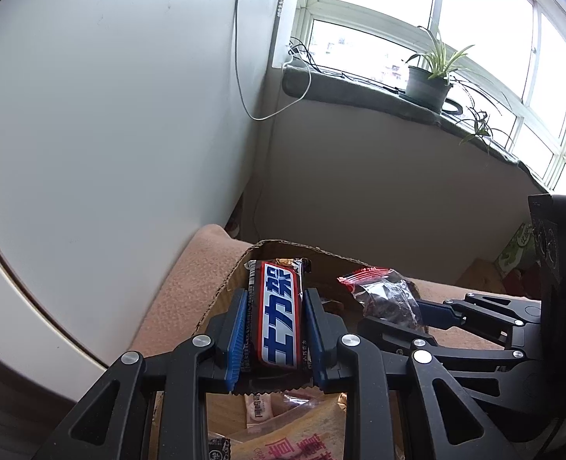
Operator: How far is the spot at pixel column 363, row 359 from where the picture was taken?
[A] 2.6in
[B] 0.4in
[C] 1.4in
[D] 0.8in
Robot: A
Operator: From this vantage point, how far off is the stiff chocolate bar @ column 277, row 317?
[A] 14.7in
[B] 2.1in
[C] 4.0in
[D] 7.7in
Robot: C
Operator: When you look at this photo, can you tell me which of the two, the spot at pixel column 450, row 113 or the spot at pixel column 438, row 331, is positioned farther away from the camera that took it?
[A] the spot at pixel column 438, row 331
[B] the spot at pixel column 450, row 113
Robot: B
